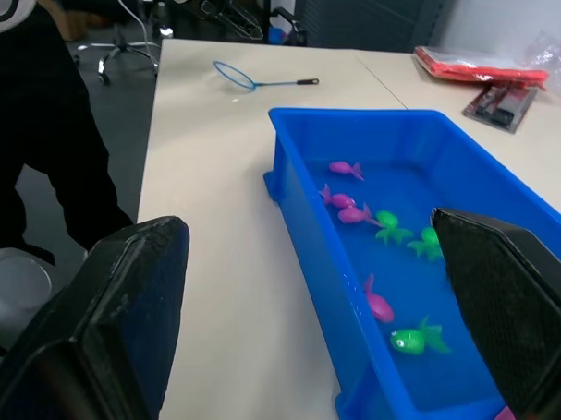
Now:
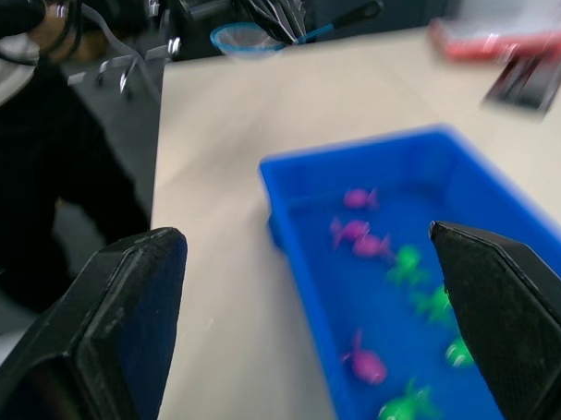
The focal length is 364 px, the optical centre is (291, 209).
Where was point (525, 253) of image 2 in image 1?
on the gripper
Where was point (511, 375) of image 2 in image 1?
on the gripper
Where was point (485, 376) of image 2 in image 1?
on the gripper
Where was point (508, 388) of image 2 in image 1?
on the gripper
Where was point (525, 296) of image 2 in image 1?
on the gripper
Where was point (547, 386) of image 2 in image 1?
on the gripper
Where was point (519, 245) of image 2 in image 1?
on the gripper
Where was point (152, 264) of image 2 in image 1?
on the gripper
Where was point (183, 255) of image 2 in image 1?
on the gripper
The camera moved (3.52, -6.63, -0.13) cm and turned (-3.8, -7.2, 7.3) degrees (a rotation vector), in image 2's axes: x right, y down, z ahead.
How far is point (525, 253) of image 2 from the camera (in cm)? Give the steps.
Match in image 1: it moves with the camera, so can't triangulate
Depth by eye ≈ 6.9 cm
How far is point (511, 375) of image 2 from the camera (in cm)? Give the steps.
Match in image 1: it moves with the camera, so can't triangulate
Depth by eye ≈ 6.6 cm
